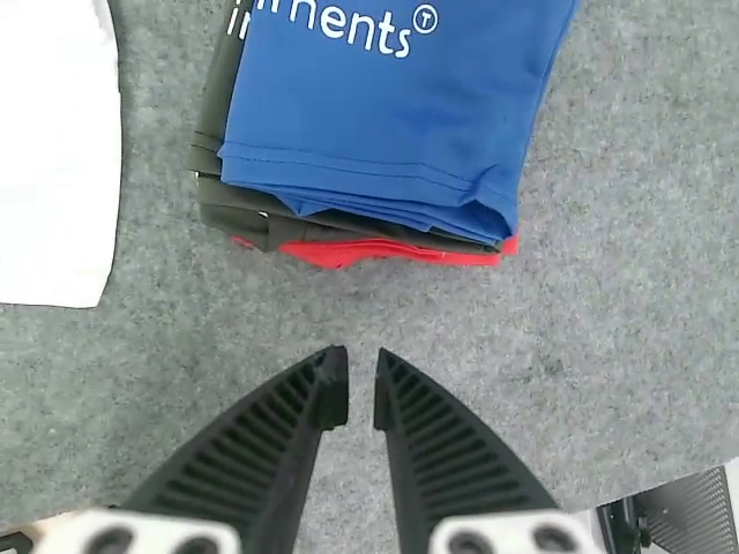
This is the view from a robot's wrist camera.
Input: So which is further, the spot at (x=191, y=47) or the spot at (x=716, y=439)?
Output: The spot at (x=716, y=439).
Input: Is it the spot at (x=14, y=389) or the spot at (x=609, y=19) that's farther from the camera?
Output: The spot at (x=609, y=19).
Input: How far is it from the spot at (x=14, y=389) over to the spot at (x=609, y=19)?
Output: 387mm.
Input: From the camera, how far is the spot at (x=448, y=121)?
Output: 243mm.
